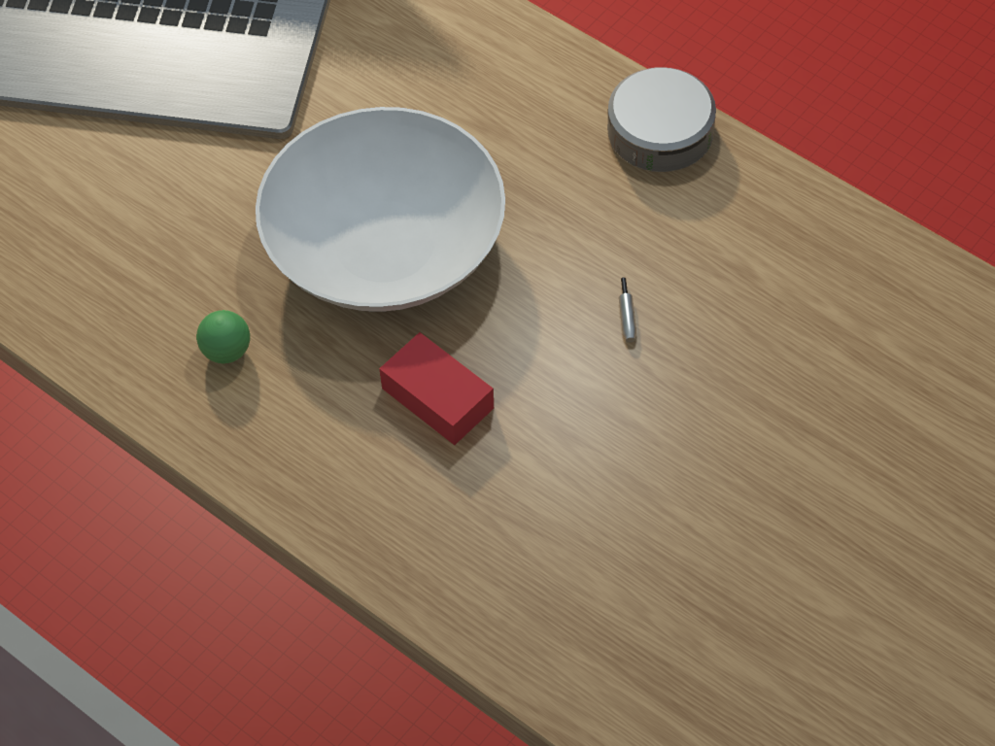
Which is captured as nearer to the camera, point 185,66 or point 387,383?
point 387,383

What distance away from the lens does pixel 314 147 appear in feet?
5.326

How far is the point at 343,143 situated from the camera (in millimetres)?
1633

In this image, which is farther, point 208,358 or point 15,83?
point 15,83

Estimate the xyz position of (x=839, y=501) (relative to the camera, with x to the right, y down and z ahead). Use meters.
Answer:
(0.243, 0.092, 1.486)

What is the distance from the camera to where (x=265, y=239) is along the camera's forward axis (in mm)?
1562

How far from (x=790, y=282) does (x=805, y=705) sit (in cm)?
34.8

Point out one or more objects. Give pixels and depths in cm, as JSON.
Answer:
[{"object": "block", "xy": [436, 389], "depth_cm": 151.3}, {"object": "can", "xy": [661, 119], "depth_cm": 163.4}]

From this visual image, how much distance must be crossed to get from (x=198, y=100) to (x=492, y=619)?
20.41 inches

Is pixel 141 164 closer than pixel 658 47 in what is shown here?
Yes

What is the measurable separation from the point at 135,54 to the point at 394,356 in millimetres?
383

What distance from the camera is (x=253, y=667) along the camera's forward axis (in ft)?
7.682

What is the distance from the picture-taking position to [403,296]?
5.179 feet

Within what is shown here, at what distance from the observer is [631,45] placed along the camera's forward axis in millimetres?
2826

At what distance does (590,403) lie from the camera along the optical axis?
1.536 metres

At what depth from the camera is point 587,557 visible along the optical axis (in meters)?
1.467

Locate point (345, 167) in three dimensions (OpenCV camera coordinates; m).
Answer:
(-0.119, -0.161, 1.637)

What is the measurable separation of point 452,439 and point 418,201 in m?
0.221
